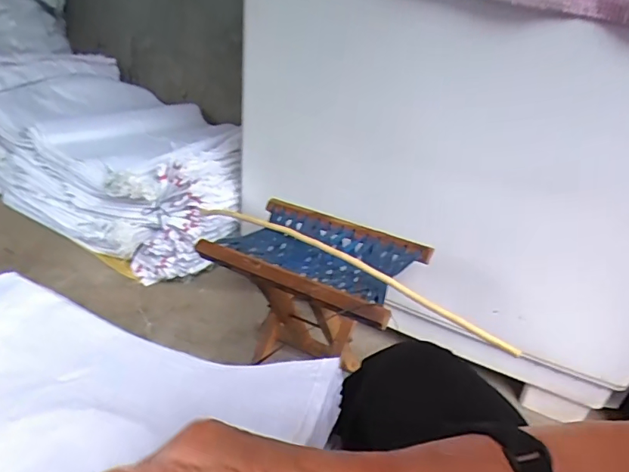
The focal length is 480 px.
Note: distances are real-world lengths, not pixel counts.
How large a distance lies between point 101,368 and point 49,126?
3.544ft

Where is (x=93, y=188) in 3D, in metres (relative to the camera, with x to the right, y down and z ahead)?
(-0.535, -0.114, 1.171)

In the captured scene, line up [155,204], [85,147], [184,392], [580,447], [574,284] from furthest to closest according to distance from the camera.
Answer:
1. [85,147]
2. [155,204]
3. [574,284]
4. [184,392]
5. [580,447]

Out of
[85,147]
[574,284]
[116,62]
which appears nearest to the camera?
[574,284]

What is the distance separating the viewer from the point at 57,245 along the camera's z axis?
1.24 meters

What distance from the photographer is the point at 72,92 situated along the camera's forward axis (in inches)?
62.22

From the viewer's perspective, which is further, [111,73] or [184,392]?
[111,73]

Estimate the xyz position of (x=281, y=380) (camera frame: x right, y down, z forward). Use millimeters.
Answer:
(-29, 129, 431)

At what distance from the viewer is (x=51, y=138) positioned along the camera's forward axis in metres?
1.30

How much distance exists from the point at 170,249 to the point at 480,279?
0.65 m

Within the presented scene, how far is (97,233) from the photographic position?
46.36 inches

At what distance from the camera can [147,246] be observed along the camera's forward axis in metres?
1.10

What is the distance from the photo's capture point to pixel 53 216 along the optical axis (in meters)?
1.28

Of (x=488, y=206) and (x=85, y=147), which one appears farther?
(x=85, y=147)

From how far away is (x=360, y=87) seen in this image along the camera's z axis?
53.3cm

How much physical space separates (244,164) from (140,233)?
0.971 feet

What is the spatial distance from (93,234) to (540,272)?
3.287 feet

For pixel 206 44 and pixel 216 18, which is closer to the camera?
pixel 216 18

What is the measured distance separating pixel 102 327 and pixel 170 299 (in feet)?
1.84

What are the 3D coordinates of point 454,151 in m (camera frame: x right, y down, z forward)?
(0.199, -0.120, 0.688)

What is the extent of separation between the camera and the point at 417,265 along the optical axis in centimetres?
79.5

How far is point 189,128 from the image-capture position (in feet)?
4.49

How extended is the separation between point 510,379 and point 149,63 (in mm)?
1454
